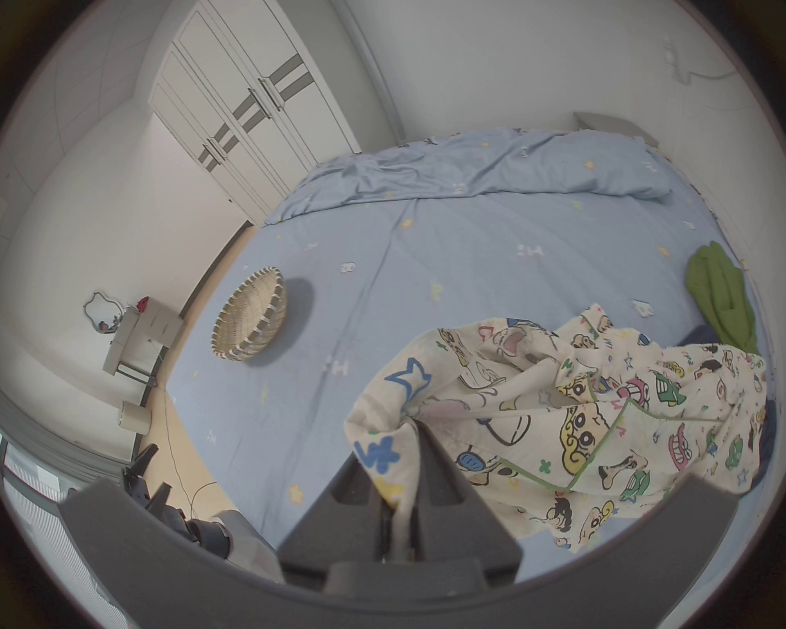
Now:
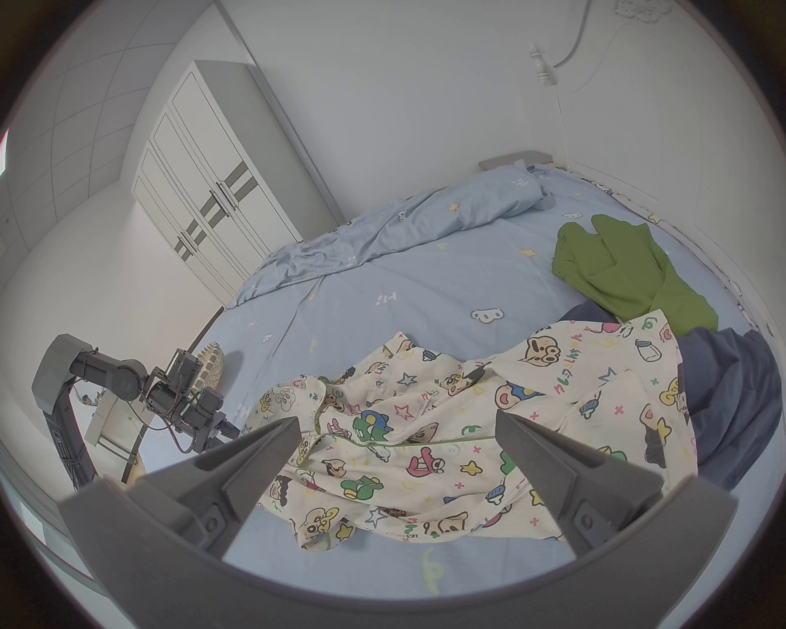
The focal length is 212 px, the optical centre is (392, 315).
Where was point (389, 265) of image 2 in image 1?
[517, 208]
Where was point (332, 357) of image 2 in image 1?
[476, 312]
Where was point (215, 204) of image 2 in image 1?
[254, 104]
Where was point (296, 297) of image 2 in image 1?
[379, 219]
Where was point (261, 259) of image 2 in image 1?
[305, 169]
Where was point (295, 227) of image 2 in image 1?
[354, 136]
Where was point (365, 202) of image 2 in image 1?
[434, 121]
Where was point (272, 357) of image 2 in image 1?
[367, 296]
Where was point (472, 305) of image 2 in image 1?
[628, 291]
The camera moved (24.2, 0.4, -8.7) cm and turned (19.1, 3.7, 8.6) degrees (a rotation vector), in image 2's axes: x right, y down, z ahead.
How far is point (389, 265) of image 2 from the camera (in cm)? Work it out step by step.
Same point in image 1: (517, 208)
Lens distortion: too large to triangulate
Estimated depth: about 58.8 cm
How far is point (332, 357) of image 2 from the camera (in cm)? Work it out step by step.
Same point in image 1: (476, 312)
Lens distortion: small
Corrected for the turn = (476, 312) rotated by (-19.1, -3.7, -8.6) degrees = (468, 372)
Parallax in x = 468 - 332 = 136 px
Pixels from centre = 468 - 392 = 76 px
Depth = (focal length * move right - pixels from centre * move ahead) / parallax = (212 * 24.2 - 76 * (-8.7)) / 136 = (5130.4 - (-661.2)) / 136 = 5791.6 / 136 = 42.6 cm
